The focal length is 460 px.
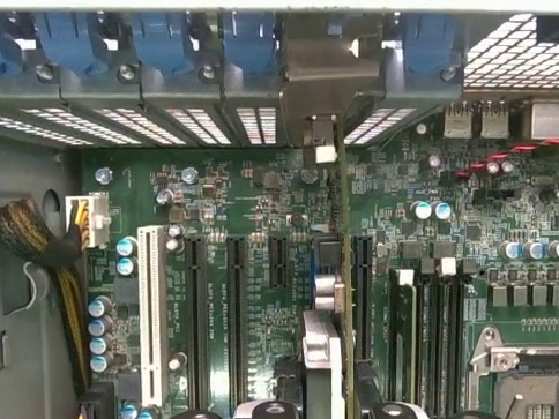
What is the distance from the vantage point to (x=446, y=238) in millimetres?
226

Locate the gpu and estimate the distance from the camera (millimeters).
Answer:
[326,379], 127 millimeters

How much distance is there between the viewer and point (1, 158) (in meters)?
0.172

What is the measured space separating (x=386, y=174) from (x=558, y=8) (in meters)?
0.151

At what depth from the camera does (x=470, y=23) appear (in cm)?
10.7

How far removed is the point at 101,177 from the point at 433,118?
0.163 meters

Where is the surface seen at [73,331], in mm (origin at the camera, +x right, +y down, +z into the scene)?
(-97, 58, 215)

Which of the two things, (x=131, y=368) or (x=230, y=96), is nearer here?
(x=230, y=96)

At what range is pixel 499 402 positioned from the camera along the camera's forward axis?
8.85 inches

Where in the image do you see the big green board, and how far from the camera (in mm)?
[262,179], 225 mm

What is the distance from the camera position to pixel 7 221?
0.157m

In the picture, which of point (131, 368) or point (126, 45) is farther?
point (131, 368)

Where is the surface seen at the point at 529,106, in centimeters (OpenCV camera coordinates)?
(11.2, -4.6, 20.0)

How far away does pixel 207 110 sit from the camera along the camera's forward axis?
13.2 cm

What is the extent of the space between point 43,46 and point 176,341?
0.159 metres

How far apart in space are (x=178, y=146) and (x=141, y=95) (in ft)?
0.340

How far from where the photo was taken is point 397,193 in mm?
225

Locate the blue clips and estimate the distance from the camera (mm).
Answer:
[158, 39], 102 mm

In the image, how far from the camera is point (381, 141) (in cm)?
21.0
